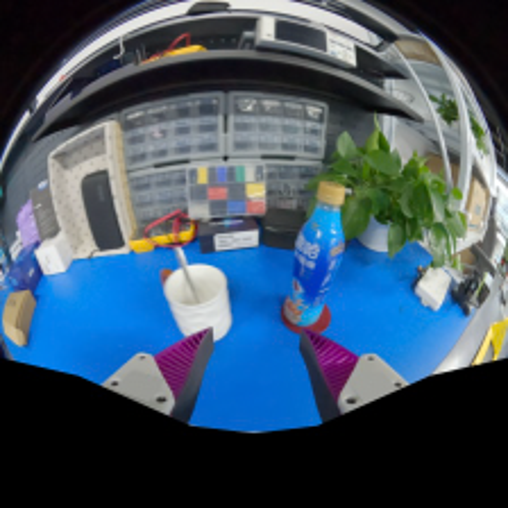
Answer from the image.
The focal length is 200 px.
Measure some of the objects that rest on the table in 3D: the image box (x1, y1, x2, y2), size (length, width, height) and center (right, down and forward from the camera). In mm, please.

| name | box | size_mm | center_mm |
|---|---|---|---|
| white mug | [161, 263, 231, 340] | [113, 86, 97] | [-86, 70, 284] |

